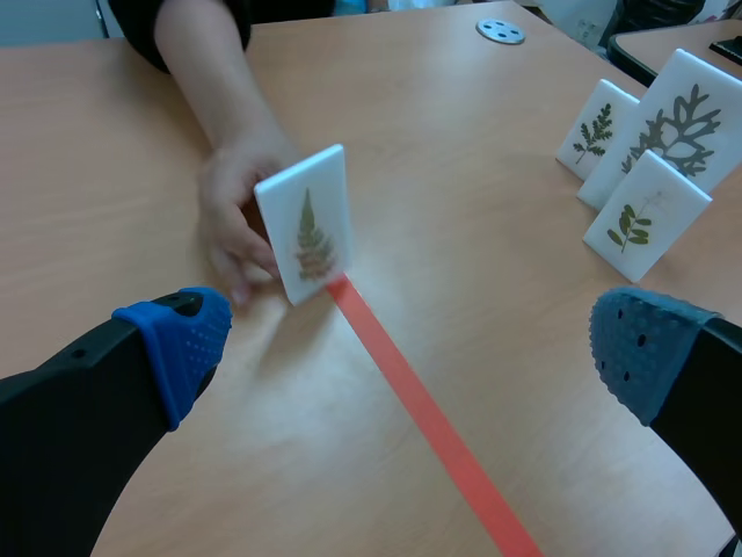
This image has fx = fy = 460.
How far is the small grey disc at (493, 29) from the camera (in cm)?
69.5
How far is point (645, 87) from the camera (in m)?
0.656
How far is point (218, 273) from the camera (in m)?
0.328
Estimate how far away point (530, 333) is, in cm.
34.6
